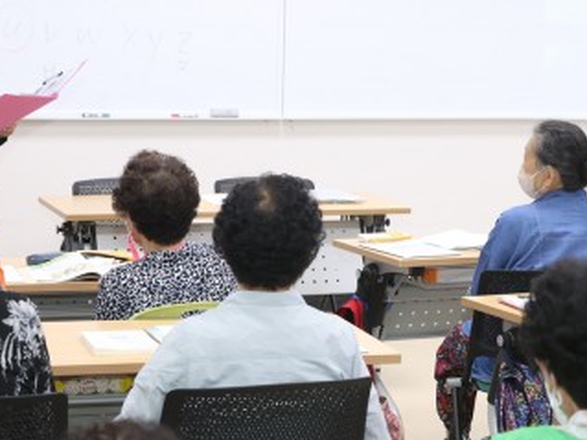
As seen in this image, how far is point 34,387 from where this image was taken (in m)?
2.82

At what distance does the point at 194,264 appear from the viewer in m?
3.61

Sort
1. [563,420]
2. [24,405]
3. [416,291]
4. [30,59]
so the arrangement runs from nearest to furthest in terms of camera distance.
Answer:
[563,420] → [24,405] → [416,291] → [30,59]

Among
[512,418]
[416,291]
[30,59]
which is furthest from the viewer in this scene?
[30,59]

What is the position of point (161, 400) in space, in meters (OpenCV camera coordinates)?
(-0.26, 0.35, 2.71)

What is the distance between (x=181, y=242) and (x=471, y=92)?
457 centimetres

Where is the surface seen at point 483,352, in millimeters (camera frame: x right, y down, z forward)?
(613, 429, 4511)

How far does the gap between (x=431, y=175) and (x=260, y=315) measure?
5.41 m

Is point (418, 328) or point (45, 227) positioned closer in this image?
point (418, 328)

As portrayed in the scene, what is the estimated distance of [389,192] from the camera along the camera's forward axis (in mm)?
8009

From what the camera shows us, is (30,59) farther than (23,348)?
Yes

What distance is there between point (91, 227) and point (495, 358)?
213 cm

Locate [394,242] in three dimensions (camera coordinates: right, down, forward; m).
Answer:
(0.40, 0.09, 5.51)

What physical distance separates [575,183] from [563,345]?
267cm

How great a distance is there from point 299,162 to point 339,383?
5.13m

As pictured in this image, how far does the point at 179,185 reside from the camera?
3.65 metres

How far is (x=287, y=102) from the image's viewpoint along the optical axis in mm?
7679

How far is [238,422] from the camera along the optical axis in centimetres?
266

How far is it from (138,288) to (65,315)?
1.08 meters

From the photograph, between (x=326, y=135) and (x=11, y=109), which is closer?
(x=11, y=109)

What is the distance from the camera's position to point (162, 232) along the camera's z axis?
3.69 meters

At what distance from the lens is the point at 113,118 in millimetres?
7327

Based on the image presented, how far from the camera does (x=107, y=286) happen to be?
3.75 metres
